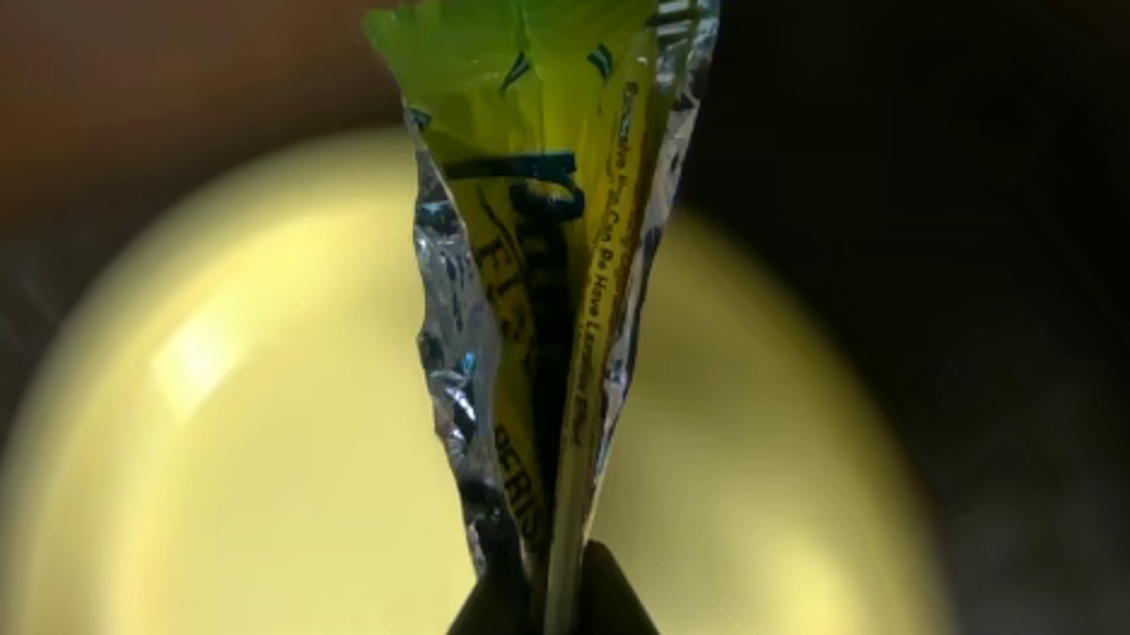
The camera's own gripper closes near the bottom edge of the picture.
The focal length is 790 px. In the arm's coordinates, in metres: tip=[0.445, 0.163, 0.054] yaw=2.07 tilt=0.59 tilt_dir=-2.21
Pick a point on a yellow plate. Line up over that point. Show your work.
Yellow plate: pixel (230, 580)
Going straight down, the gripper lands at: (621, 537)
Offset right in the image ≈ -0.085 m
Offset up in the image ≈ -0.013 m
Image right, in the arm's axes = (cos(yaw), sin(yaw)) = (cos(2.07), sin(2.07)) = (-0.479, 0.878)
Image up, in the arm's axes = (-sin(yaw), cos(yaw)) = (-0.878, -0.479)
Move = offset right × image right + offset up × image up = -0.085 × (-0.479, 0.878) + (-0.013) × (-0.878, -0.479) = (0.052, -0.068) m
New position = tip + move = (0.445, 0.163) + (0.052, -0.068) = (0.497, 0.095) m
Length of the move = √(0.052² + (-0.068)²) = 0.086 m
Lined up before the move (within 0.02 m)? 0.086 ≥ 0.02, so no
